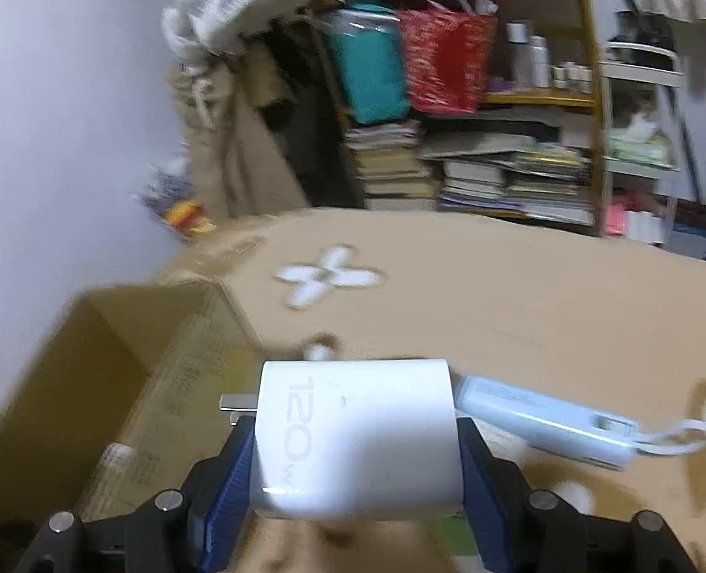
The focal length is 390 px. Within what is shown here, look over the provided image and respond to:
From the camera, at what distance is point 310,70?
1094 mm

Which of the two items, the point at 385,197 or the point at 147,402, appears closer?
the point at 147,402

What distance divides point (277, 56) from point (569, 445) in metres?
1.18

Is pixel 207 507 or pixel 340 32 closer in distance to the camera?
pixel 207 507

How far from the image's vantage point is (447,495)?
0.09 metres

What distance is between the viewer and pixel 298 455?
10.0 centimetres

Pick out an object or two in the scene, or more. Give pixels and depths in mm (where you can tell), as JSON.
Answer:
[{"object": "white charger", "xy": [356, 441], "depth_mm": 102}, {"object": "carpet", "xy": [575, 310], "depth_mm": 267}, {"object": "box", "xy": [155, 383]}]

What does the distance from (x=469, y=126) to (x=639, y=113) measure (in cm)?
47.6

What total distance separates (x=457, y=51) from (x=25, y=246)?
1252 millimetres

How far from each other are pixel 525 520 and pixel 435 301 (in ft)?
0.83

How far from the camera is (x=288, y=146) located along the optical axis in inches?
44.72

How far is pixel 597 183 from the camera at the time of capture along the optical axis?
2.706 ft

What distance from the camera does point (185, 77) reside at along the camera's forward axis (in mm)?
926

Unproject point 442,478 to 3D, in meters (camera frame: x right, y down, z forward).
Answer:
(0.024, 0.051, 0.093)

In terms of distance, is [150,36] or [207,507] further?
[150,36]

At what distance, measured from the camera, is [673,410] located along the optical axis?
0.582ft

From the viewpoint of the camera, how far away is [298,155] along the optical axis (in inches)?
45.91

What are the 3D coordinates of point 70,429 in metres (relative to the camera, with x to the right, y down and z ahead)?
(-0.212, 0.100, 0.218)
